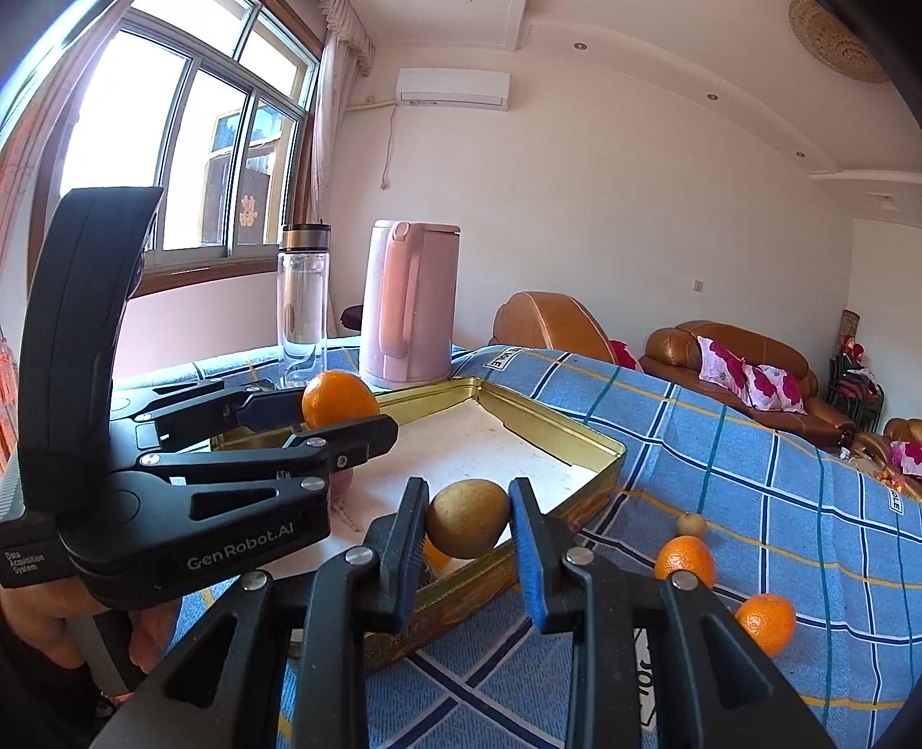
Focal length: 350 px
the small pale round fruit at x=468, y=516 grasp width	24 millimetres
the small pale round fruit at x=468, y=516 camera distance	102 millimetres
